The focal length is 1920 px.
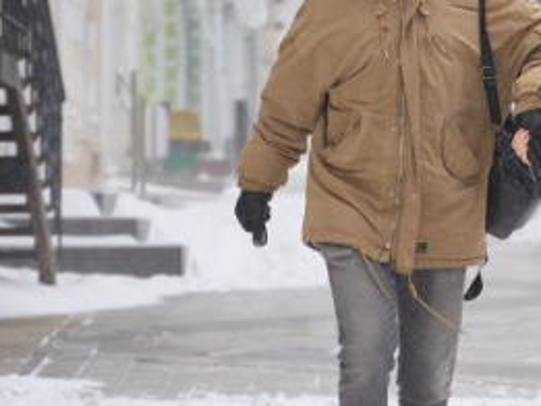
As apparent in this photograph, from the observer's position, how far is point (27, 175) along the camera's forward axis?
534 inches

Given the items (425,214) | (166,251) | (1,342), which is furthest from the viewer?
(166,251)

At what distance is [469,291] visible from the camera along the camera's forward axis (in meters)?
5.01

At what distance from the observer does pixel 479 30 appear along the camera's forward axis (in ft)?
16.0

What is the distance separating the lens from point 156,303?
42.6 ft

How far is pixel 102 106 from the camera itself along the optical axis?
29.2 metres

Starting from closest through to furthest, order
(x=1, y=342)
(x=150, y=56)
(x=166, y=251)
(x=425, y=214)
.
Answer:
(x=425, y=214) < (x=1, y=342) < (x=166, y=251) < (x=150, y=56)

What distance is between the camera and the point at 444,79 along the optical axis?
4.84 metres

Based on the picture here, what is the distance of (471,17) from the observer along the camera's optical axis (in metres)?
4.89

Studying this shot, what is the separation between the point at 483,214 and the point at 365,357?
49 cm

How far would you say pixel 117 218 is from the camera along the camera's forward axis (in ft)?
53.7

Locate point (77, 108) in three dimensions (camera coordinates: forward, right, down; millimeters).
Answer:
(25860, -2558, -1255)

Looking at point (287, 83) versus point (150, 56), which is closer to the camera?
point (287, 83)

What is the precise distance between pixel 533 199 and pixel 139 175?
72.0 ft

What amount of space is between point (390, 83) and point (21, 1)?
28.5 feet

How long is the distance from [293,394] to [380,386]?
3.42m

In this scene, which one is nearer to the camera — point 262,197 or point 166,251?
point 262,197

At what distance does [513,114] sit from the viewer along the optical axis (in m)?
4.70

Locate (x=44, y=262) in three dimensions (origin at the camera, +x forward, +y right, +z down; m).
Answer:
(13.93, -1.62, 0.42)

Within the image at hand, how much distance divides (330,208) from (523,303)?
8.46 meters

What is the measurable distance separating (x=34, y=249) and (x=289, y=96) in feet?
30.4

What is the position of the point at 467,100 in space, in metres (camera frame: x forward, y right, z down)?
(4.87, 0.50, -0.26)
